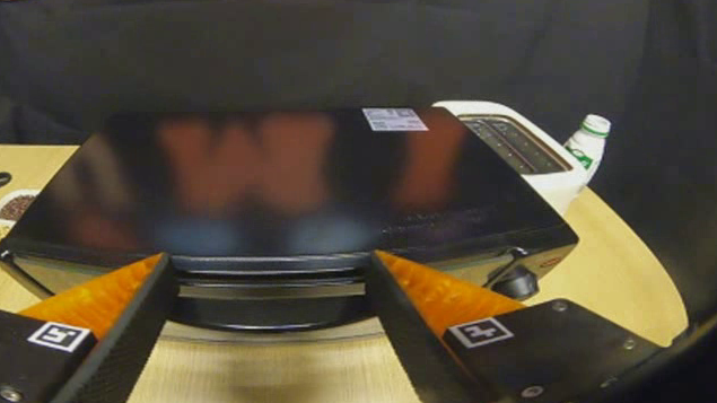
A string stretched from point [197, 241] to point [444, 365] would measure 5.9 in.
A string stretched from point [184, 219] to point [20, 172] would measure 23.2 in.
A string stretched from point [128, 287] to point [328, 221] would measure 4.8 in.
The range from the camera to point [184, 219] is 7.8 in.
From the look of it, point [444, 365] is 3.4 in from the camera.
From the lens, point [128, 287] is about 4.5 in away.
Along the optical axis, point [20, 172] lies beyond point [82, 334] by 15.9 in.
